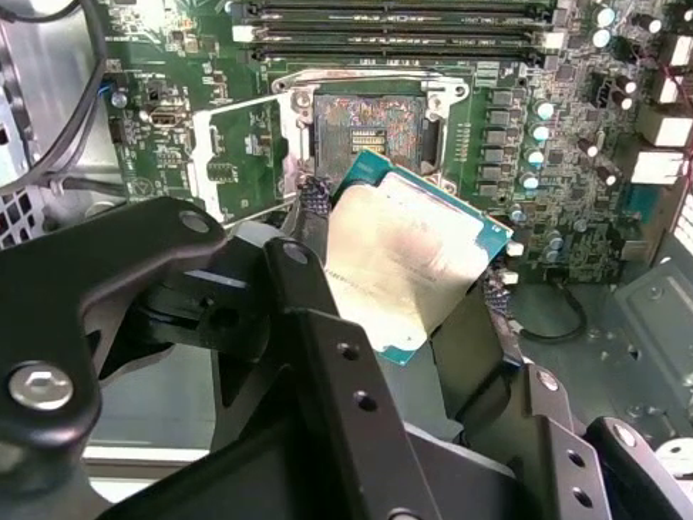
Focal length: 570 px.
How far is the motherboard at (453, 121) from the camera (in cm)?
29.5
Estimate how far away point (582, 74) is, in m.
0.288
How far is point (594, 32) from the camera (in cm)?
27.4
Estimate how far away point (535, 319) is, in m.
0.333
